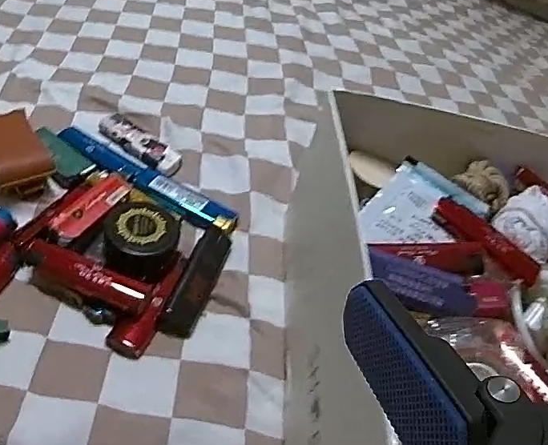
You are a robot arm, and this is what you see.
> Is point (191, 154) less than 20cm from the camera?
no
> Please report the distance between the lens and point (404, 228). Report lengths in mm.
294
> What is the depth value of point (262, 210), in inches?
14.8
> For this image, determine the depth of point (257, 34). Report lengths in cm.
59.2
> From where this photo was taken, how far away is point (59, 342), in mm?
261
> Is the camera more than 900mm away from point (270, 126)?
no
